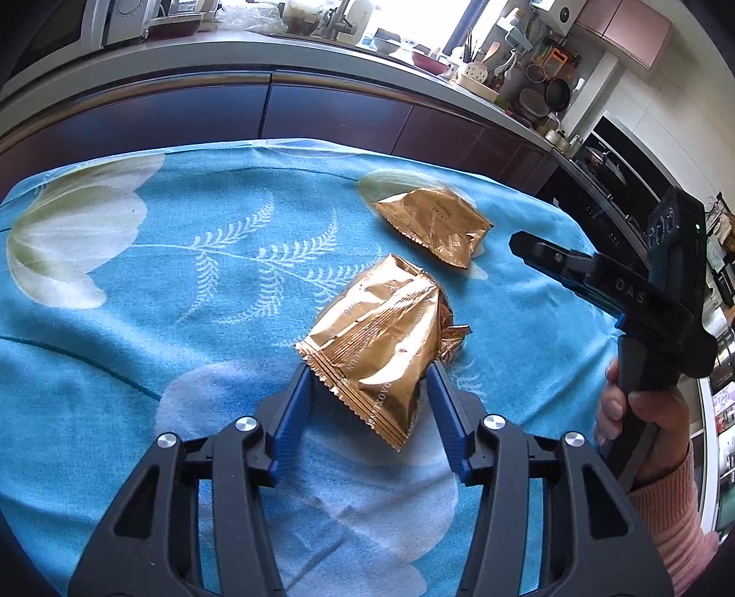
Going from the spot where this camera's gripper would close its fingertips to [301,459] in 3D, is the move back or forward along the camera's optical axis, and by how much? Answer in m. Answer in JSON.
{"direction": "back", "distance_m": 0.031}

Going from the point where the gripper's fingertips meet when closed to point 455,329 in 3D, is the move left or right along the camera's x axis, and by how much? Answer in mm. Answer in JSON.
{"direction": "right", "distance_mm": 49}

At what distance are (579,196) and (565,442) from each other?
1.49m

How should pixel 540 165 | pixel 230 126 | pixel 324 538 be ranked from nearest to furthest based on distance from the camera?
pixel 324 538, pixel 230 126, pixel 540 165

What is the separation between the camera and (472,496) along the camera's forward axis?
112 millimetres

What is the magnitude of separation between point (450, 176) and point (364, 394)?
0.850 ft

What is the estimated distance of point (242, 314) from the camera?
12.8 centimetres

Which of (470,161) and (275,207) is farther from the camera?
(470,161)

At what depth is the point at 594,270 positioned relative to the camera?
0.11 m

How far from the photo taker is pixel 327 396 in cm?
12.1

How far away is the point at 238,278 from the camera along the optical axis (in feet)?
0.45

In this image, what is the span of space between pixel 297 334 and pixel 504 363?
13.5 cm

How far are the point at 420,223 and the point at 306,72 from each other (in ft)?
1.25

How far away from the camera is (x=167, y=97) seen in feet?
0.82

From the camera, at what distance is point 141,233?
12.7cm

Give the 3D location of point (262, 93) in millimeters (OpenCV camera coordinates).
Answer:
(-174, -330, 346)

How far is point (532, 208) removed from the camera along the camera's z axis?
348mm

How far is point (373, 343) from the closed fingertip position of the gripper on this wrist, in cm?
1.4

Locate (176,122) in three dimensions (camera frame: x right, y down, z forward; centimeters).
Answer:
(-29.7, -26.9, 29.3)

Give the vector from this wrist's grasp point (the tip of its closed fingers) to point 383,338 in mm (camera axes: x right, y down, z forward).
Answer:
(6, -16, 1)

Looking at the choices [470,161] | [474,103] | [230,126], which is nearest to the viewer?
[230,126]

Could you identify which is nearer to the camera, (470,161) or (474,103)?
(474,103)

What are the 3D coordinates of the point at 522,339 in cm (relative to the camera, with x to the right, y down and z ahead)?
(11.8, 3.2, 19.6)

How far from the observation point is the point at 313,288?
0.505 feet

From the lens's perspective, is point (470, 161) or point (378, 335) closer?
point (378, 335)

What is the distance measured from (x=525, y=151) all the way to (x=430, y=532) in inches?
52.49

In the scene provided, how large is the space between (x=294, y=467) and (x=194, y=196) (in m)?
0.17
